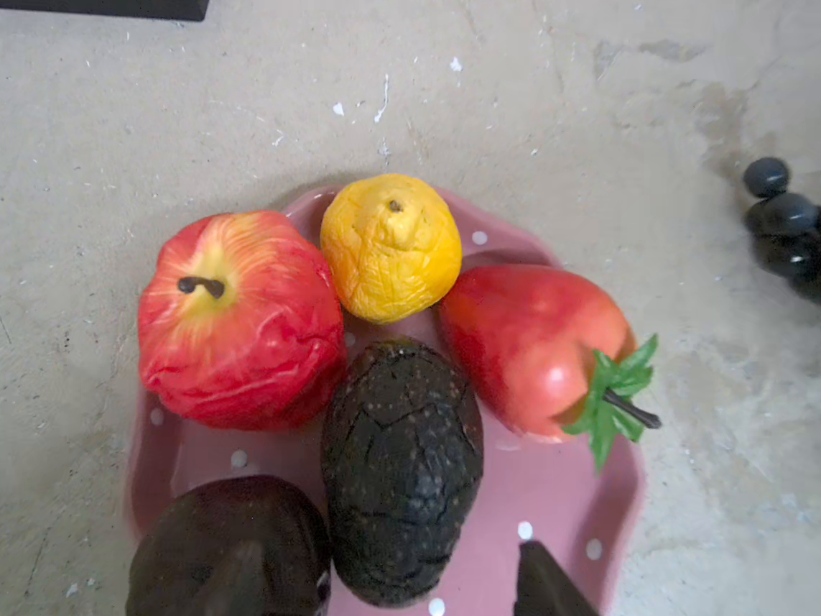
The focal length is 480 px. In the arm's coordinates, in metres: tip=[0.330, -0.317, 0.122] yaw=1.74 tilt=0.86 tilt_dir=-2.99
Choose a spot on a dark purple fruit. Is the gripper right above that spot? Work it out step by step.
Dark purple fruit: at (208, 515)
Going straight down, the gripper lands at: (383, 552)
Gap right in the image ~ -0.050 m
Gap up in the image ~ 0.010 m
Image right, in the arm's axes = (cos(yaw), sin(yaw)) = (cos(1.74), sin(1.74)) = (-0.168, 0.986)
Image up, in the arm's axes = (-sin(yaw), cos(yaw)) = (-0.986, -0.168)
Move = gap right * image right + gap up * image up = -0.050 * (-0.168, 0.986) + 0.010 * (-0.986, -0.168) = (-0.001, -0.051) m
New position = tip + move = (0.330, -0.317) + (-0.001, -0.051) = (0.329, -0.368) m
Length of the move = sqrt((-0.001)**2 + (-0.051)**2) = 0.051 m
Lined up (within 0.02 m)? 0.051 >= 0.02, so no
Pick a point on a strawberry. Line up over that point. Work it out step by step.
Strawberry: at (531, 351)
Going straight down, the gripper lands at: (383, 552)
Gap right in the image ~ 0.049 m
Gap up in the image ~ 0.057 m
Image right, in the arm's axes = (cos(yaw), sin(yaw)) = (cos(1.74), sin(1.74)) = (-0.168, 0.986)
Image up, in the arm's axes = (-sin(yaw), cos(yaw)) = (-0.986, -0.168)
Move = gap right * image right + gap up * image up = 0.049 * (-0.168, 0.986) + 0.057 * (-0.986, -0.168) = (-0.064, 0.039) m
New position = tip + move = (0.330, -0.317) + (-0.064, 0.039) = (0.266, -0.278) m
Length of the move = sqrt((-0.064)**2 + 0.039**2) = 0.075 m
Lined up before moving (within 0.02 m)? 0.075 >= 0.02, so no
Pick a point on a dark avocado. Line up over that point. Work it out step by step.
Dark avocado: at (399, 469)
Going straight down, the gripper lands at: (383, 552)
Gap right in the image ~ 0.005 m
Gap up in the image ~ 0.022 m
Image right, in the arm's axes = (cos(yaw), sin(yaw)) = (cos(1.74), sin(1.74)) = (-0.168, 0.986)
Image up, in the arm's axes = (-sin(yaw), cos(yaw)) = (-0.986, -0.168)
Move = gap right * image right + gap up * image up = 0.005 * (-0.168, 0.986) + 0.022 * (-0.986, -0.168) = (-0.023, 0.001) m
New position = tip + move = (0.330, -0.317) + (-0.023, 0.001) = (0.307, -0.316) m
Length of the move = sqrt((-0.023)**2 + 0.001**2) = 0.023 m
Lined up before moving (within 0.02 m)? 0.023 >= 0.02, so no
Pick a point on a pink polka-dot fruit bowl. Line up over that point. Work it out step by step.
Pink polka-dot fruit bowl: at (544, 484)
Going straight down, the gripper lands at: (383, 552)
Gap right in the image ~ 0.065 m
Gap up in the image ~ 0.020 m
Image right, in the arm's axes = (cos(yaw), sin(yaw)) = (cos(1.74), sin(1.74)) = (-0.168, 0.986)
Image up, in the arm's axes = (-sin(yaw), cos(yaw)) = (-0.986, -0.168)
Move = gap right * image right + gap up * image up = 0.065 * (-0.168, 0.986) + 0.020 * (-0.986, -0.168) = (-0.031, 0.061) m
New position = tip + move = (0.330, -0.317) + (-0.031, 0.061) = (0.299, -0.256) m
Length of the move = sqrt((-0.031)**2 + 0.061**2) = 0.068 m
Lined up before moving (within 0.02 m)? 0.068 >= 0.02, so no
